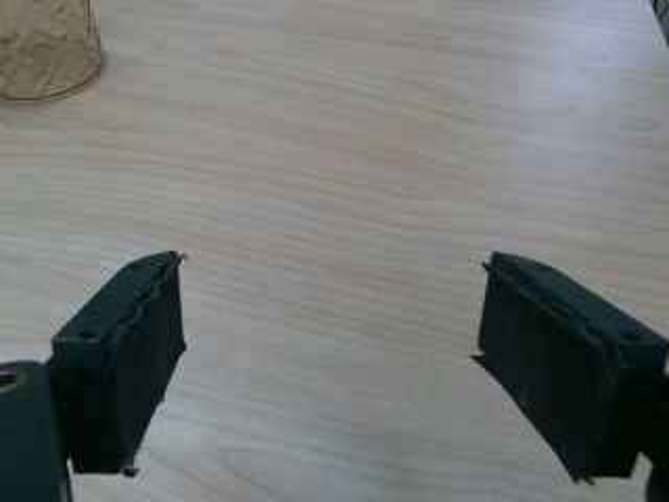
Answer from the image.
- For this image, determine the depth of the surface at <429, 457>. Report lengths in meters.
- ~0.140 m
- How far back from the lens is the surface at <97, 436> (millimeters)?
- ~64 mm
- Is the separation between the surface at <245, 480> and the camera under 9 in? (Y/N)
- Y
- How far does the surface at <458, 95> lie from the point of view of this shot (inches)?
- ~10.3 in
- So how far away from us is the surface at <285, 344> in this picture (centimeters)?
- ~16.0 cm
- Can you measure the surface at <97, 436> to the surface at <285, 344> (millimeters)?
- ~97 mm
